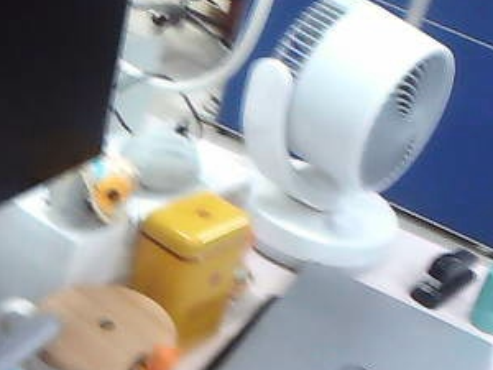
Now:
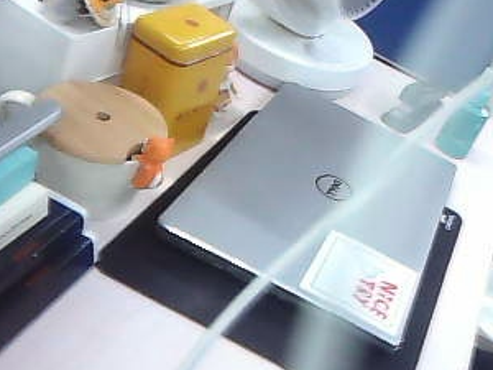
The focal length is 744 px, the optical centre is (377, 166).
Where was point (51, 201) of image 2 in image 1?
out of view
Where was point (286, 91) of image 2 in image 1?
[307, 272]
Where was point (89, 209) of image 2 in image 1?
out of view
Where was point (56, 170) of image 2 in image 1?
out of view
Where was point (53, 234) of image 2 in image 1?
out of view
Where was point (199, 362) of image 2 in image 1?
out of view
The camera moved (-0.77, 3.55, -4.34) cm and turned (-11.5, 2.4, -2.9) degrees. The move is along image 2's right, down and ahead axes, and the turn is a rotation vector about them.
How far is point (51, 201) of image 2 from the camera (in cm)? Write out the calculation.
In image 1: out of view, so can't triangulate
Estimated depth ≈ 55.4 cm
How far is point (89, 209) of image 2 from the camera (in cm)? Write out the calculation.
In image 1: out of view, so can't triangulate
Estimated depth ≈ 61.3 cm
